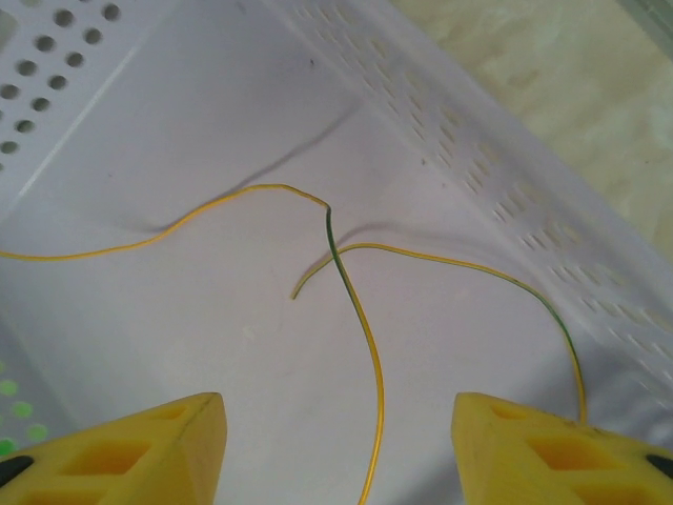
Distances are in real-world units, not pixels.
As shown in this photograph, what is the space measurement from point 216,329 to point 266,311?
0.095 ft

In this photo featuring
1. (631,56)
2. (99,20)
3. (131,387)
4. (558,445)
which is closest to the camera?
(558,445)

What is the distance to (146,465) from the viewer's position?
2.48 inches

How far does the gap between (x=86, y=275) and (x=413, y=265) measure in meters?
0.17

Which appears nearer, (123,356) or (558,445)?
(558,445)

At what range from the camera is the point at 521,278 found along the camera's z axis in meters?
0.17

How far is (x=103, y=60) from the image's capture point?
207 mm

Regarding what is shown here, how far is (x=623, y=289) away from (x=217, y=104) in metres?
0.18

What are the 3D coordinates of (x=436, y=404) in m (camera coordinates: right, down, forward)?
(0.043, 0.064, 0.179)

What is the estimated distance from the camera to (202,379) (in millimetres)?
207

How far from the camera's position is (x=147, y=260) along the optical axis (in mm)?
214

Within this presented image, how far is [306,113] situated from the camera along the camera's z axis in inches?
7.57

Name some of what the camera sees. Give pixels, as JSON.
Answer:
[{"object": "yellow-green cable", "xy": [358, 305]}]

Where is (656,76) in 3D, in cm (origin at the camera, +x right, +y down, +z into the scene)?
(12.7, -7.2, 16.2)

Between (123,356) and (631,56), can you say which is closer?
(631,56)

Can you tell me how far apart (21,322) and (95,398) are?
0.06 m

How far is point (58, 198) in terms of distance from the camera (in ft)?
0.75

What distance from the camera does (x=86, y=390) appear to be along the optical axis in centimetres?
22.4
